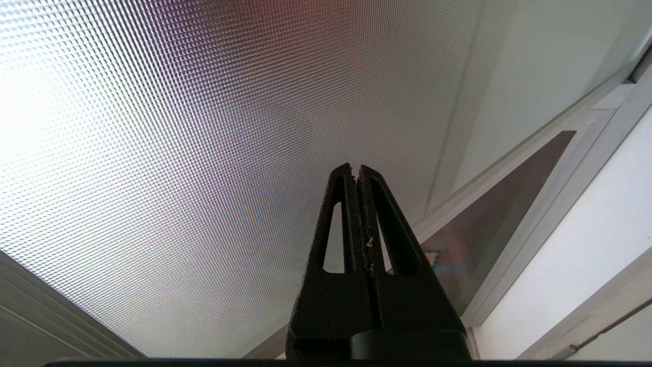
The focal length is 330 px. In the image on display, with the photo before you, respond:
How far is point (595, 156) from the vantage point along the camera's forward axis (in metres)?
0.486

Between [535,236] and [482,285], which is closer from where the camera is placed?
[535,236]

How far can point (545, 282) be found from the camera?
2.182 ft

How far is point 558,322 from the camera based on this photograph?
0.633m

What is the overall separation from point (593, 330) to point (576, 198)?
0.747 ft

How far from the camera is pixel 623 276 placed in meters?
0.487

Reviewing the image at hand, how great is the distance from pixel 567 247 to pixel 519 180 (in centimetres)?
18.5

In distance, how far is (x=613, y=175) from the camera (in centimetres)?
49.0

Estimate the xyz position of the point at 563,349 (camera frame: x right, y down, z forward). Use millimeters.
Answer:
(452, 319, 629)

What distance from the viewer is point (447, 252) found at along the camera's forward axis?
689 millimetres

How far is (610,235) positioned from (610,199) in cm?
5.6

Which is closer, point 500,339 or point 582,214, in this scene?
point 582,214

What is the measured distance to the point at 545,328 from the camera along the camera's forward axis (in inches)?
26.41

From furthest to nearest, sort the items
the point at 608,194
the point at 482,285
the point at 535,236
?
the point at 482,285 > the point at 535,236 > the point at 608,194

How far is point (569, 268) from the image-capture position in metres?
0.596

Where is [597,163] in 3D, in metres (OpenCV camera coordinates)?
(0.407, -0.030, 0.495)

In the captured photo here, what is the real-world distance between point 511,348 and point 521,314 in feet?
0.398

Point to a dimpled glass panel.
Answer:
[178, 153]
